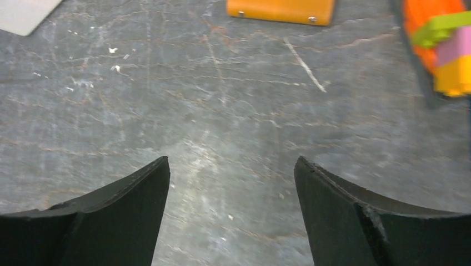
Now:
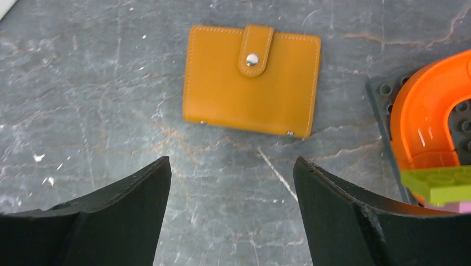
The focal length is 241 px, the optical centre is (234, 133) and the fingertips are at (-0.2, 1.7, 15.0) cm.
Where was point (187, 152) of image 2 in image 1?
[226, 43]
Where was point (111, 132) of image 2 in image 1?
[169, 29]
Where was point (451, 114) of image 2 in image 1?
out of view
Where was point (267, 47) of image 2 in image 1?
out of view
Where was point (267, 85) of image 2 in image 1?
out of view
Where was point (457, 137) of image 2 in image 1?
out of view
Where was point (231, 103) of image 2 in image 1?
out of view
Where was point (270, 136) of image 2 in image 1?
[296, 28]
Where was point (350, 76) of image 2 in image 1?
out of view
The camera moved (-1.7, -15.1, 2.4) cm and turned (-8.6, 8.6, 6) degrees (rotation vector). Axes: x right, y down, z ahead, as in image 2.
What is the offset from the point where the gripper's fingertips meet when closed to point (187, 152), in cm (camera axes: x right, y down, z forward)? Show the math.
Match in image 1: (226, 43)
Lens distortion: small
Corrected for the turn = (226, 43) rotated by (8.6, -8.6, -6) degrees = (175, 0)
Shift in y = 0 - 152 = -152 px
Pixels from centre = 0 - 133 = -133 px
Depth = (focal length * move down - pixels from centre * move ahead) / shift = (241 * (-15.1) - (-133) * 2.4) / (-152) = (-3639.1 - (-319.2)) / (-152) = -3319.9 / (-152) = 21.8 cm
Right of the camera = (x - centre x) * depth / focal length = (187 - 234) * 21.8 / 241 = -4.3 cm
Down from the camera = (y - centre y) * depth / focal length = (152 - 133) * 21.8 / 241 = 1.7 cm
From the fingertips = (right, down, depth) - fingertips = (-4.3, 1.7, 21.8) - (-0.2, 1.7, 15.0) = (-4.1, 0.0, 6.8) cm
If I closed now, would that point be between the fingertips? no
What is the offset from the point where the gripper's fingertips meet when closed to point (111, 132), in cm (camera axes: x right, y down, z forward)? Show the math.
Match in image 1: (169, 29)
Lens distortion: small
Corrected for the turn = (169, 29) rotated by (8.6, -8.6, -6) degrees = (106, -15)
Shift in y = -15 - 132 = -147 px
Pixels from centre = -15 - 133 = -148 px
Depth = (focal length * move down - pixels from centre * move ahead) / shift = (241 * (-15.1) - (-148) * 2.4) / (-147) = (-3639.1 - (-355.2)) / (-147) = -3283.9 / (-147) = 22.3 cm
Right of the camera = (x - centre x) * depth / focal length = (111 - 234) * 22.3 / 241 = -11.4 cm
Down from the camera = (y - centre y) * depth / focal length = (132 - 133) * 22.3 / 241 = -0.1 cm
From the fingertips = (right, down, depth) - fingertips = (-11.4, -0.1, 22.3) - (-0.2, 1.7, 15.0) = (-11.2, -1.8, 7.3) cm
If I closed now, would that point be between the fingertips? no
